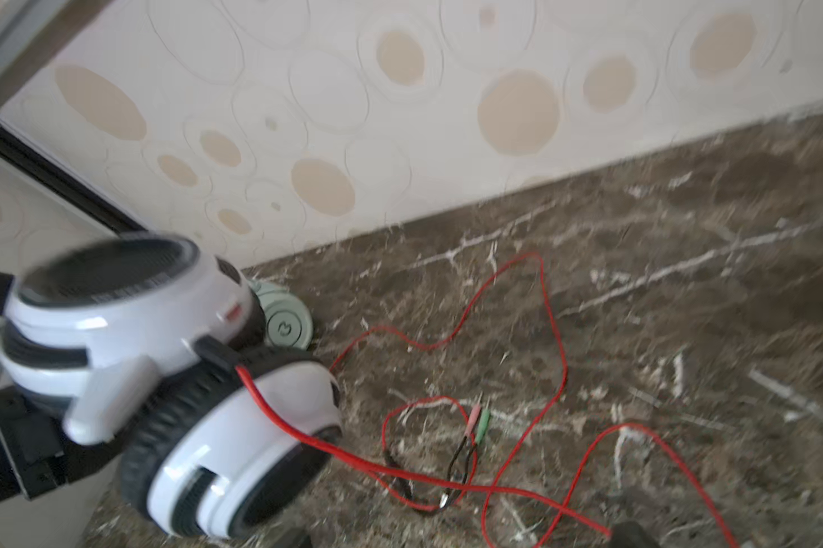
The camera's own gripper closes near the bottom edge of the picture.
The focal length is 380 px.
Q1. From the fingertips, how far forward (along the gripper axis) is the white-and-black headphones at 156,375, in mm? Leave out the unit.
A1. 76

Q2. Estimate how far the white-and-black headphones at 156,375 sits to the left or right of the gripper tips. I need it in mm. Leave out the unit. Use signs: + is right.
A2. -130

